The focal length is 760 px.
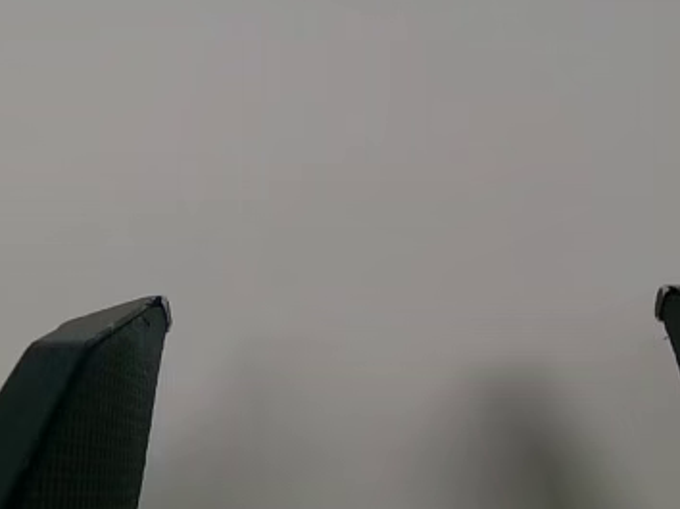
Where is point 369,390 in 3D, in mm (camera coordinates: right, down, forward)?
(5, 23, 126)

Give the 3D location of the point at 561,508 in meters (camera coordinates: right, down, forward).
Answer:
(0.033, 0.038, 0.113)

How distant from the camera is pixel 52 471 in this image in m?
0.065

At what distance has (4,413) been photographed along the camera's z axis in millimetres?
68

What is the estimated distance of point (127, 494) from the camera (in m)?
0.085

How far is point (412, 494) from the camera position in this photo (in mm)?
113

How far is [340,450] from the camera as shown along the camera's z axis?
0.385 feet

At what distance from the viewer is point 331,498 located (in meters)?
0.111

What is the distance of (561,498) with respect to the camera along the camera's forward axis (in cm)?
11.4

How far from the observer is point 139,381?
0.298ft

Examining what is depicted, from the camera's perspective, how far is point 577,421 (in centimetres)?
12.4
